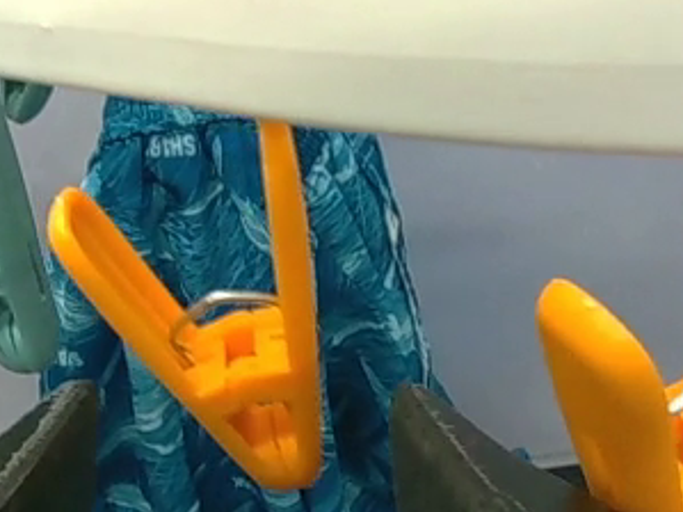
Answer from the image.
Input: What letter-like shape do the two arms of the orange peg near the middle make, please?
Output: Its two arms make a V shape.
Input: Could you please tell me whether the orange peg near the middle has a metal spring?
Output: Yes, it does.
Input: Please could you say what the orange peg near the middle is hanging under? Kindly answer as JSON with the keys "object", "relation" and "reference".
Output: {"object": "orange peg", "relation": "under", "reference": "white curved edge"}
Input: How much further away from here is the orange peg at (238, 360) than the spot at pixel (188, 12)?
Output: The extra depth of the orange peg at (238, 360) over the spot at pixel (188, 12) is 2.7 cm.
